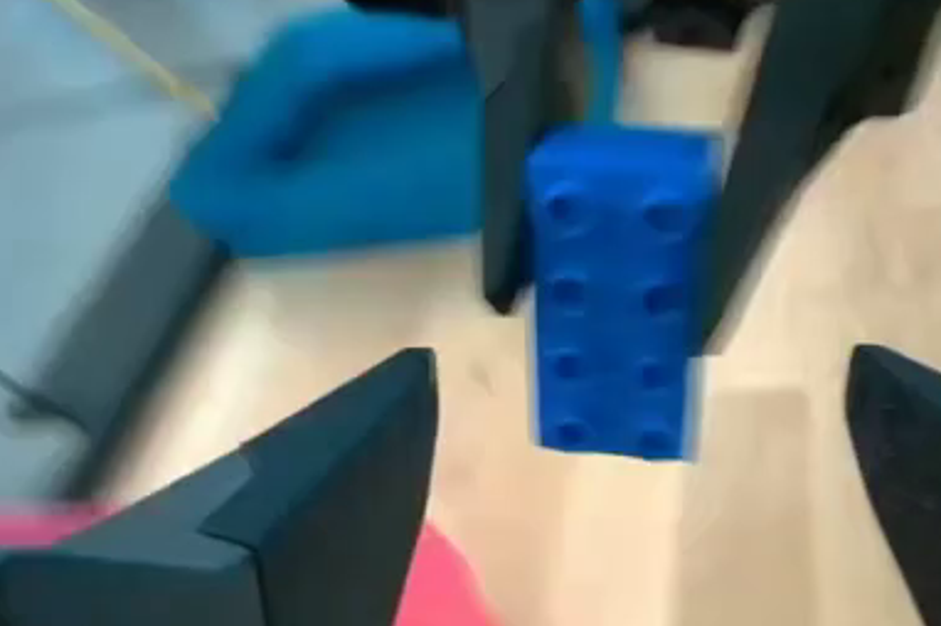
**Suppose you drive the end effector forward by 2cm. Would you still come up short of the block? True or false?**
true

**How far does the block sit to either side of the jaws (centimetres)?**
left 0.1cm

